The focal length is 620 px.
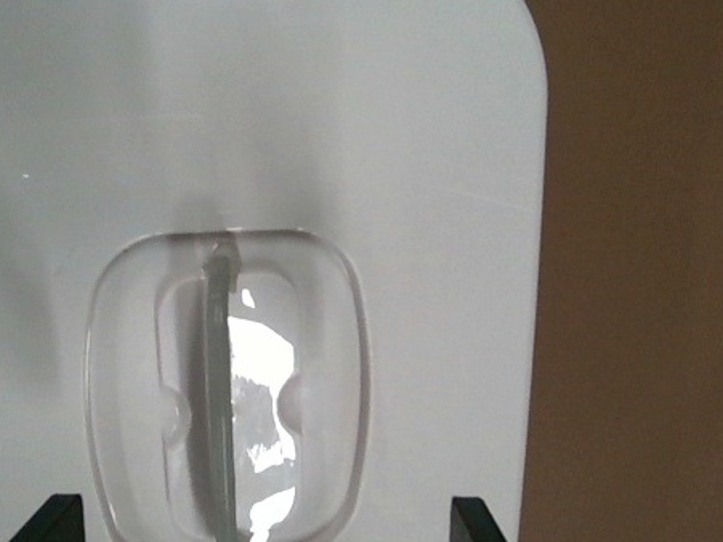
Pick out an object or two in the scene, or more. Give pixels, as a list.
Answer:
- recessed clear handle (220, 416)

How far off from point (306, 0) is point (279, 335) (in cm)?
10.7

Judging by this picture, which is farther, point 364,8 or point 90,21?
point 364,8

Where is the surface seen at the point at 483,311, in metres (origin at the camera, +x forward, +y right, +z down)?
(0.230, 0.044, 0.015)

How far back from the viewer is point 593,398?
431 millimetres

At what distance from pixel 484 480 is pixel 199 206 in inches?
5.91

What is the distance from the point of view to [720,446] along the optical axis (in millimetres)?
470

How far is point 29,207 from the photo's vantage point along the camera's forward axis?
0.182 meters

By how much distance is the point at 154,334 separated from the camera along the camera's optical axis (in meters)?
0.201

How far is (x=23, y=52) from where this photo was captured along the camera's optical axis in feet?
0.570

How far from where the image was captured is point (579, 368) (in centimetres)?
42.4

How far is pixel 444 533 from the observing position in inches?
9.55

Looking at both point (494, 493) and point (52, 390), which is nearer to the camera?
point (52, 390)

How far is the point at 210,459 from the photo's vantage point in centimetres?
21.1

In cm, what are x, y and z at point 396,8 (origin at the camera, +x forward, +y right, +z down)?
(20.1, 1.1, -8.3)

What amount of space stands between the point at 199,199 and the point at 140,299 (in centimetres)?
3.8

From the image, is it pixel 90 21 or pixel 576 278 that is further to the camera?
pixel 576 278

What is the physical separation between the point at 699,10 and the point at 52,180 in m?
0.399
